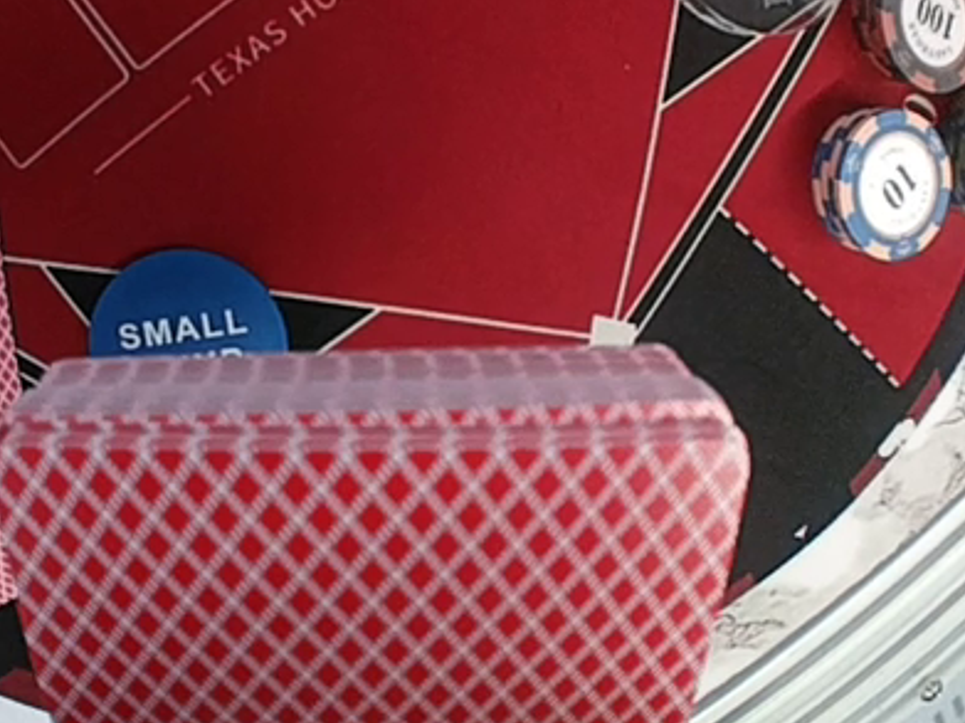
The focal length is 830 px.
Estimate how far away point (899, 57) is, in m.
0.17
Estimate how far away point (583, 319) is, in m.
0.21
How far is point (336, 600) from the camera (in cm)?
6.6
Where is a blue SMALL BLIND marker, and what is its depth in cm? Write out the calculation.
Position in the image: (186, 299)
Edges: (96, 304), (271, 300)
Size in pixels = √((271 - 96)² + (304 - 300)²) = 175 px
Actual size ≈ 4.3 cm
Distance from the camera = focal length · actual size / size in pixels = 830 · 4.3 / 175 = 20.4 cm
